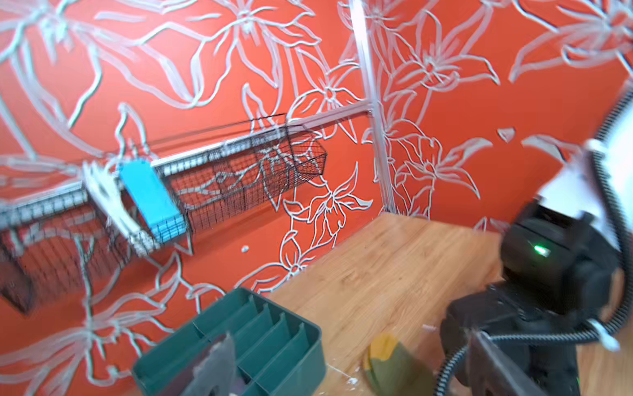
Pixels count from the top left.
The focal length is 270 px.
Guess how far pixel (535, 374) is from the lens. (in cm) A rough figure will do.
Roughly 25 cm from the viewpoint.
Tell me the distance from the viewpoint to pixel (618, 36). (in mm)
Around 458 mm.
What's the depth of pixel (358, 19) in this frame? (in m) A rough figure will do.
0.88 m.
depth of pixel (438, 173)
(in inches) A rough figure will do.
It's roughly 35 in from the lens.
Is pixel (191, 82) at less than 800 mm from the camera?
yes
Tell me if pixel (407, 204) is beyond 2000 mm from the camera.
no
